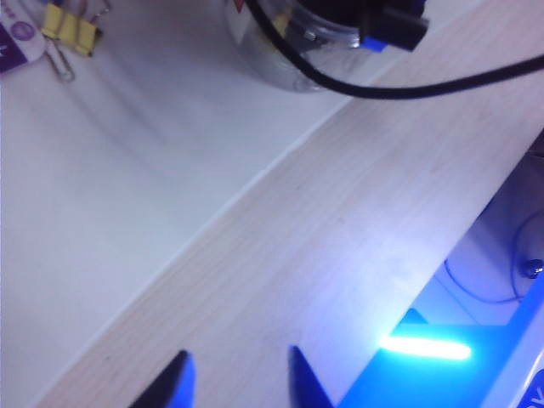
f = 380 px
Question: To point the jaws dead-on at the yellow clip at x=74, y=31, how much should they move horizontally and vertically in the gripper frame?
Answer: Left 9.9 cm / up 6.0 cm

Question: How far past the fingertips, in the pointing direction, is the yellow clip at x=74, y=31?
Answer: 15.4 cm

